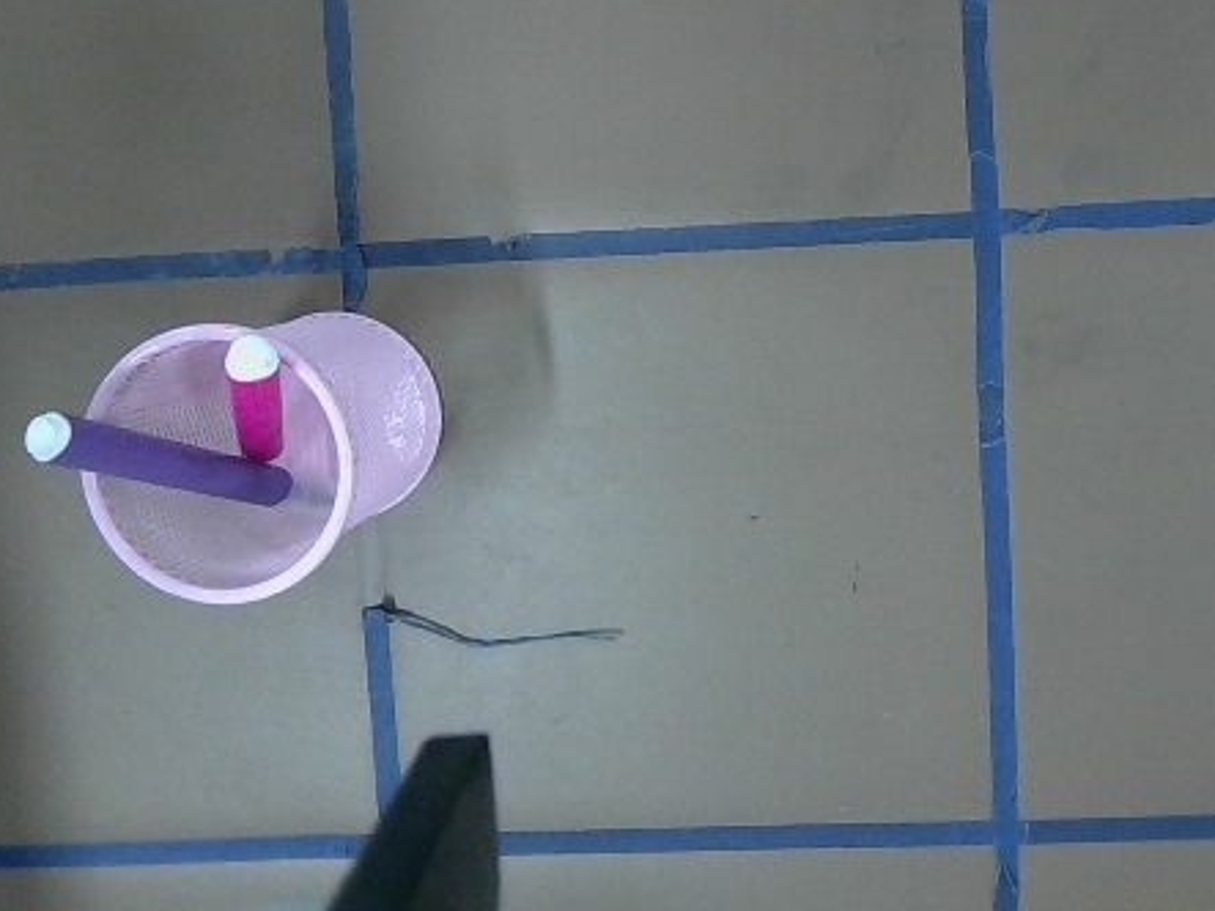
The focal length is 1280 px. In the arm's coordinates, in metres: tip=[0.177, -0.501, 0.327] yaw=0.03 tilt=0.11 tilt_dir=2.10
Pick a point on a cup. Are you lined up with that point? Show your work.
Cup: at (401, 423)
Where the gripper would land: (861, 434)
Offset right in the image ≈ -0.167 m
Offset up in the image ≈ 0.012 m
Image right, in the arm's axes = (cos(yaw), sin(yaw)) = (cos(0.03), sin(0.03)) = (1.000, 0.030)
Image up, in the arm's axes = (-sin(yaw), cos(yaw)) = (-0.030, 1.000)
Move = offset right × image right + offset up × image up = -0.167 × (1.000, 0.030) + 0.012 × (-0.030, 1.000) = (-0.167, 0.007) m
New position = tip + move = (0.177, -0.501) + (-0.167, 0.007) = (0.010, -0.494) m
Distance to move = √((-0.167)² + 0.007²) = 0.167 m
Lined up (within 0.02 m)? 0.167 ≥ 0.02, so no
